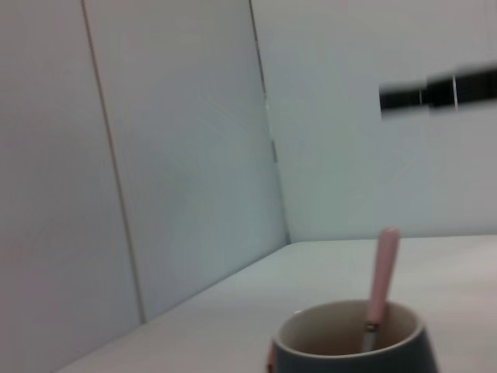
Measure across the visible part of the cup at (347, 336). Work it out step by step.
Real span ≈ 7.7 cm
Edge pixels: (276, 336), (427, 336)
Apparent span = 427 - 276 = 151 px
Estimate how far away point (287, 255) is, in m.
0.834
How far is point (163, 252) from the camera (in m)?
0.641
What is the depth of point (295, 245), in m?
0.902
